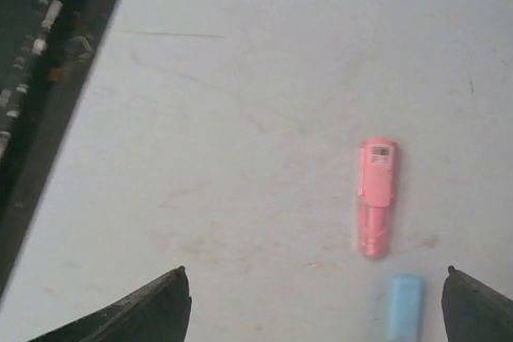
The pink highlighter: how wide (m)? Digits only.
0.025

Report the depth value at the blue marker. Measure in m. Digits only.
0.319

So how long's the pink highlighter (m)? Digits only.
0.085

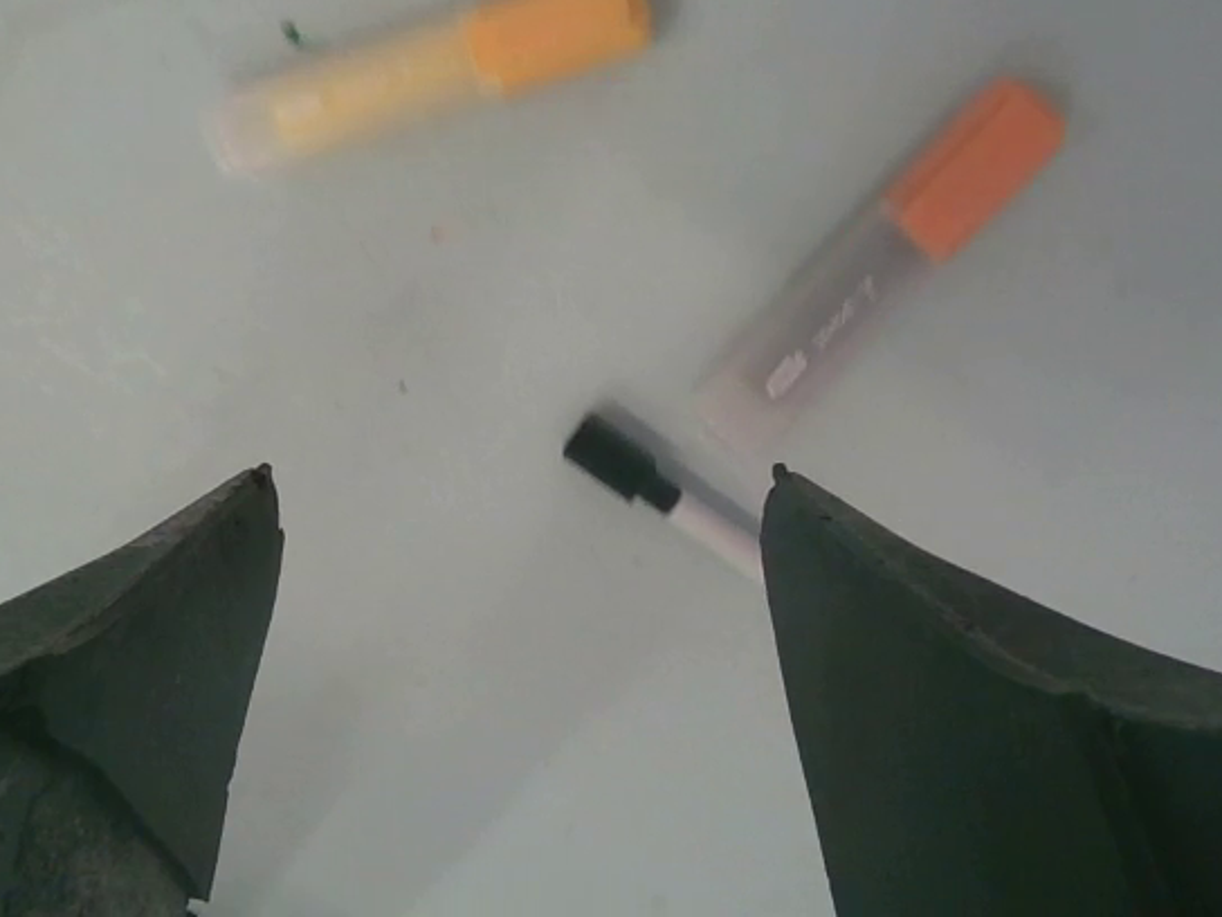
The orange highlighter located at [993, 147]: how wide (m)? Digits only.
0.022

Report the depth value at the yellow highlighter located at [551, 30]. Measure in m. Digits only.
0.237

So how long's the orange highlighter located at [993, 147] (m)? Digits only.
0.115

